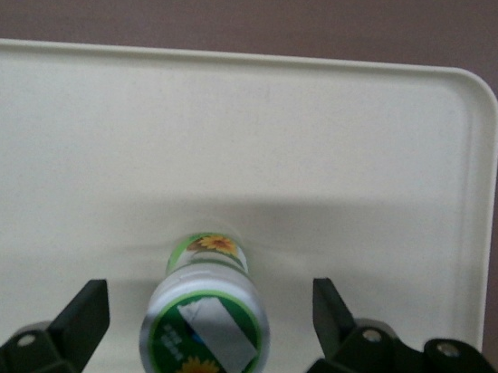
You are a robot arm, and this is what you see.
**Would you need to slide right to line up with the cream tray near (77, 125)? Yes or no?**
no

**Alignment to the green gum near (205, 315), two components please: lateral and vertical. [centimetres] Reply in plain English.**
0.2 centimeters left and 0.7 centimeters down in the gripper's own frame.

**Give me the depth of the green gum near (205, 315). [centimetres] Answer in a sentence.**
It's about 14.0 centimeters away.

